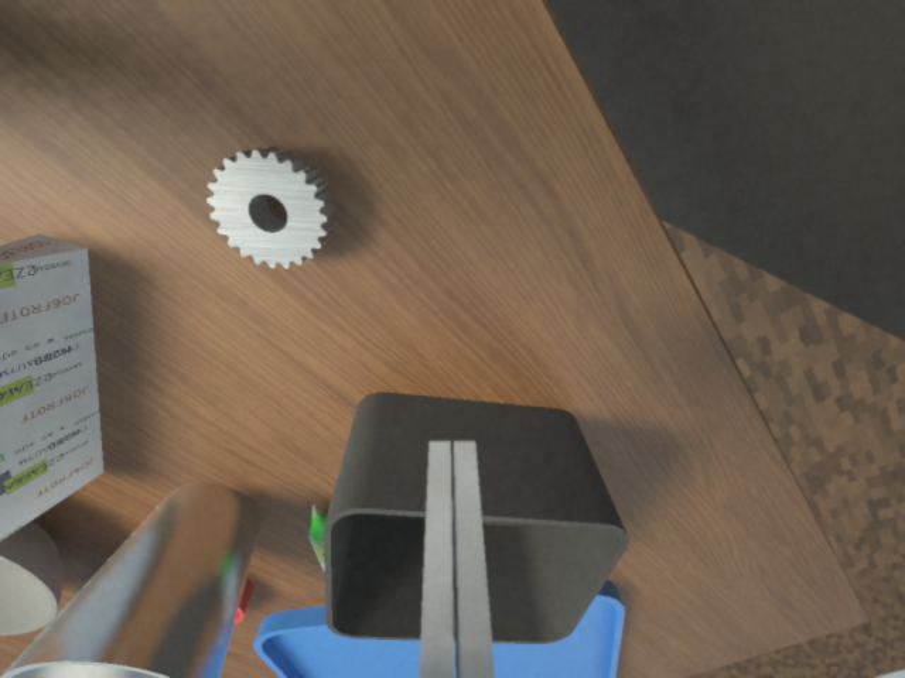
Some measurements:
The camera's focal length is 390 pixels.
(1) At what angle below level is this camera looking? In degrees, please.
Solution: 59
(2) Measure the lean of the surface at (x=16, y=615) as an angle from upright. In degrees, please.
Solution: 28
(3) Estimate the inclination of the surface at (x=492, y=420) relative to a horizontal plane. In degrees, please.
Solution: 90
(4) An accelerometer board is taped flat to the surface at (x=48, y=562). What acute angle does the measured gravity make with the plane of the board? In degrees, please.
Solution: 32
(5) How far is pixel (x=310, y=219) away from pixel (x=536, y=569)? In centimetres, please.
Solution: 22.7
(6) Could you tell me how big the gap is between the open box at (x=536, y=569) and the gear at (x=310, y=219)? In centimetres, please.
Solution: 7.7
